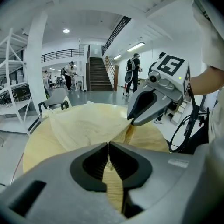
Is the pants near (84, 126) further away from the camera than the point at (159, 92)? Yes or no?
Yes
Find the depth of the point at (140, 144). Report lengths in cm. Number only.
22.5
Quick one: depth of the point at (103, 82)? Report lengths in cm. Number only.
346.5
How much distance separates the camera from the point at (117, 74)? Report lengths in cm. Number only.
292.2
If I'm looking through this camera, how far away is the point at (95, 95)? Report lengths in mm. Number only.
2466
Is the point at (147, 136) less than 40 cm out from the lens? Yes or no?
Yes
